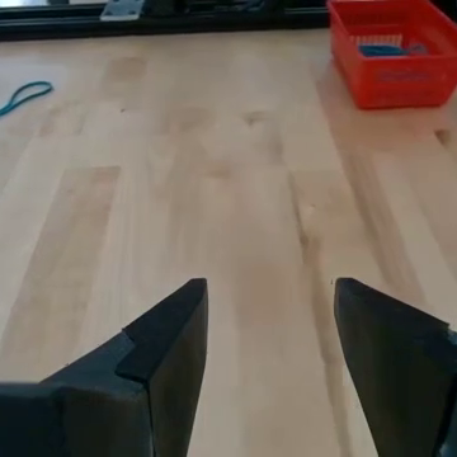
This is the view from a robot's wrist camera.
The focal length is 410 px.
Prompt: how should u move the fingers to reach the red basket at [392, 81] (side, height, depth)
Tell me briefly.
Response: Roughly 13.3 centimetres to the right, 5.7 centimetres up and 30.2 centimetres forward.

